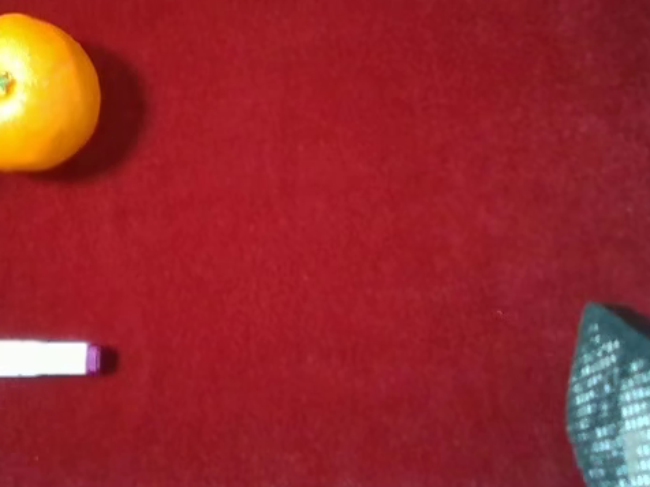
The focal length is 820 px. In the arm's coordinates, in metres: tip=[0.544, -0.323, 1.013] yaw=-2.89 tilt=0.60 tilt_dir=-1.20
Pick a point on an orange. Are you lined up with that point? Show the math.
Orange: at (18, 83)
Going straight down, the gripper lands at: (276, 344)
Offset right in the picture ≈ -0.115 m
Offset up in the picture ≈ 0.118 m
Picture right, in the arm's axes = (cos(yaw), sin(yaw)) = (cos(-2.89), sin(-2.89)) = (-0.969, -0.249)
Picture up, in the arm's axes = (-sin(yaw), cos(yaw)) = (0.249, -0.969)
Move = offset right × picture right + offset up × picture up = -0.115 × (-0.969, -0.249) + 0.118 × (0.249, -0.969) = (0.141, -0.086) m
New position = tip + move = (0.544, -0.323) + (0.141, -0.086) = (0.685, -0.409) m
Length of the move = √(0.141² + (-0.086)²) = 0.165 m
Lined up (within 0.02 m)? 0.165 ≥ 0.02, so no
